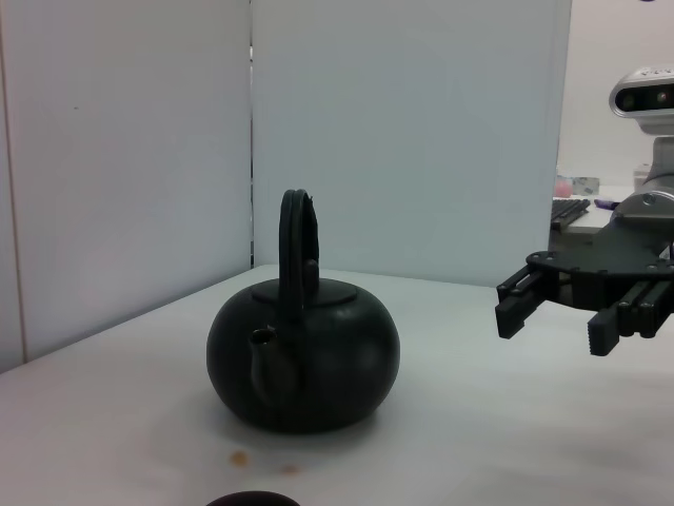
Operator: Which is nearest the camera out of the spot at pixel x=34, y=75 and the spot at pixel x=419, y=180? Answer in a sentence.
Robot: Of the spot at pixel x=34, y=75 and the spot at pixel x=419, y=180, the camera is closer to the spot at pixel x=34, y=75.
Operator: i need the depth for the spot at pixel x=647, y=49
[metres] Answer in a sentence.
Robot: The spot at pixel x=647, y=49 has a depth from the camera of 2.093 m.
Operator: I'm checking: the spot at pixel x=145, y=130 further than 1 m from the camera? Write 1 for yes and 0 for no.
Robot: 0
